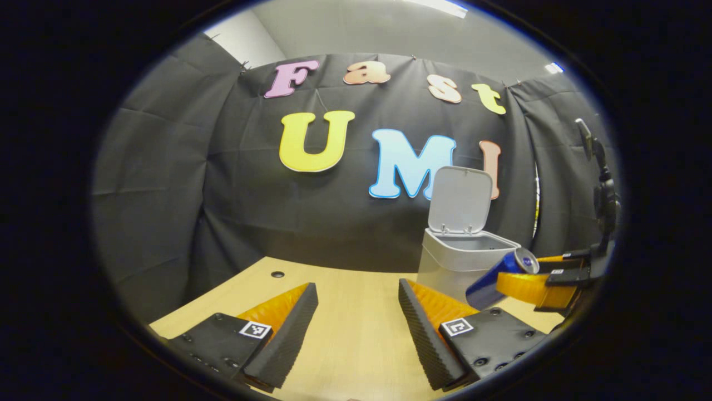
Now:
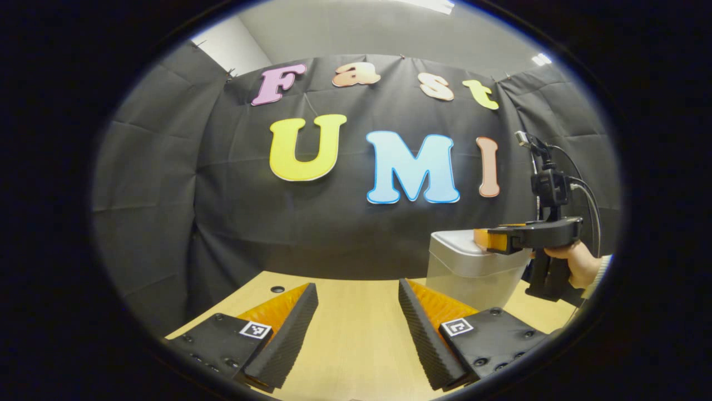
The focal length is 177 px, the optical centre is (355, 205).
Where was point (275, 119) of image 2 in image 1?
[286, 112]
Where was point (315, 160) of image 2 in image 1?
[322, 153]
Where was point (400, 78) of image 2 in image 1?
[409, 78]
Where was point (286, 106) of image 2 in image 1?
[298, 100]
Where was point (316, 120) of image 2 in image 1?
[325, 115]
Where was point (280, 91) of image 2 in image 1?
[293, 86]
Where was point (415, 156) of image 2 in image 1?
[417, 155]
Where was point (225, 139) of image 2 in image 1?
[236, 129]
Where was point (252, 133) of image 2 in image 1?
[264, 124]
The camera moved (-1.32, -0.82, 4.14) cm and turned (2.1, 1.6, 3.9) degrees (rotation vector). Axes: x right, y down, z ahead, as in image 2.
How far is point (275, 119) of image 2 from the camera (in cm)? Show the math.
Match in image 1: (286, 112)
Lens distortion: too large to triangulate
Estimated depth: about 70.0 cm
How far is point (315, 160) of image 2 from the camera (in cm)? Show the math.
Match in image 1: (322, 153)
Lens distortion: too large to triangulate
Estimated depth: about 70.1 cm
